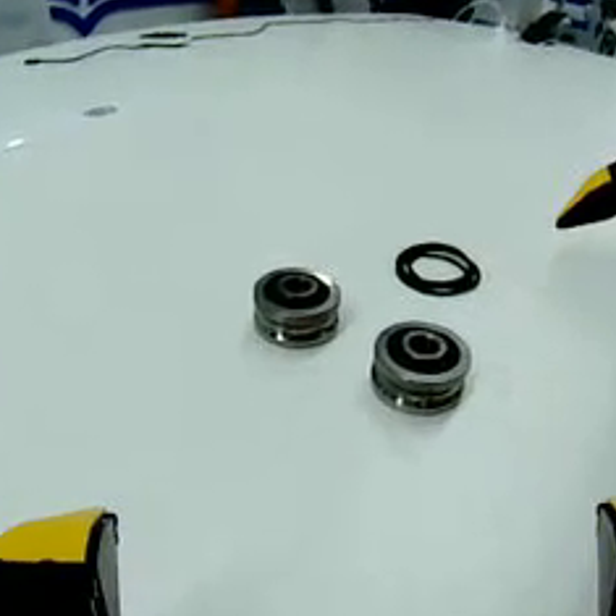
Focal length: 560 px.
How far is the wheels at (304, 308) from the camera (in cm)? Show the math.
True span ≈ 3.8 cm
Edges: (255, 308), (339, 308)
Span in the image = 339 − 255 = 84 px
Distance from the camera = focal length × true span ÷ span in the image = 560 × 3.8 ÷ 84 = 25.3 cm
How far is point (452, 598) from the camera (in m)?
0.150
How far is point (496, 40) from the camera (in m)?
1.397
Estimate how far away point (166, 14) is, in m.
2.438
